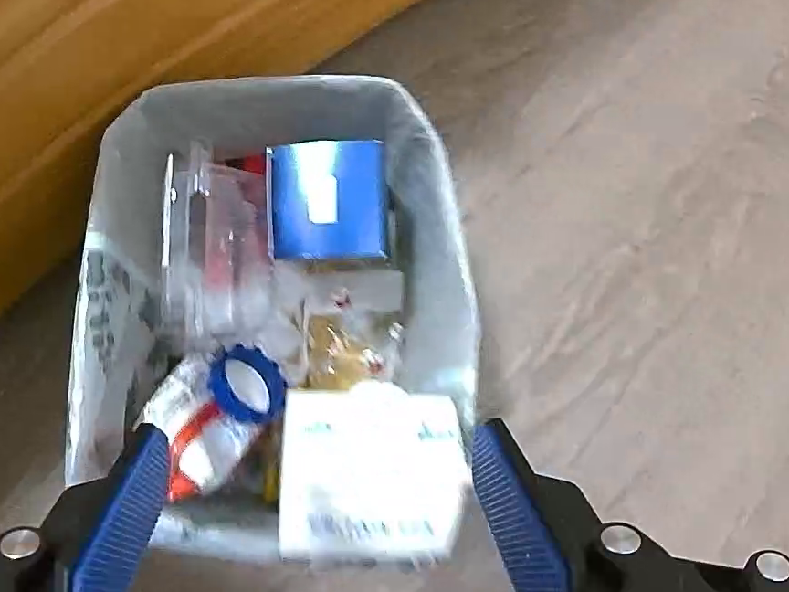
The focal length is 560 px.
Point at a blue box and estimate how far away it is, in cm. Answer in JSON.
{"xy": [329, 189], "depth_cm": 31.3}
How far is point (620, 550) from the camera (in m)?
0.072
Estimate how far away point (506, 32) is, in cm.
53.9
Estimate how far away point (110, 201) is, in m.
0.327
